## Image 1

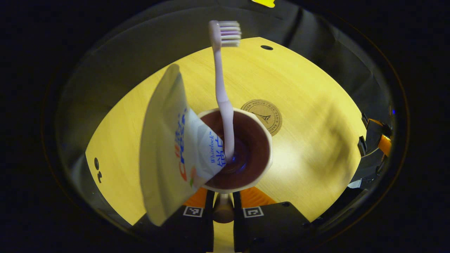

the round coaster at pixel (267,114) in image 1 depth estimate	8.8 inches
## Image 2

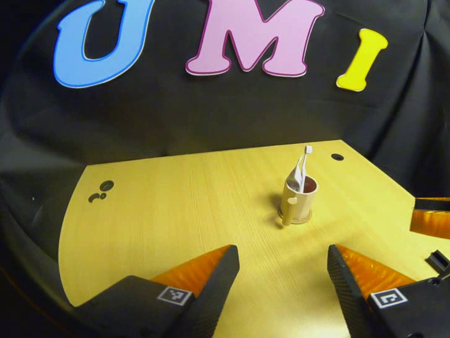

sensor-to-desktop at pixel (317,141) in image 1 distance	7.8 inches
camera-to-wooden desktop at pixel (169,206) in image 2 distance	19.4 inches
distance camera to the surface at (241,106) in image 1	9.0 inches
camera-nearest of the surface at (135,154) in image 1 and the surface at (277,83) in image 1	the surface at (135,154) in image 1
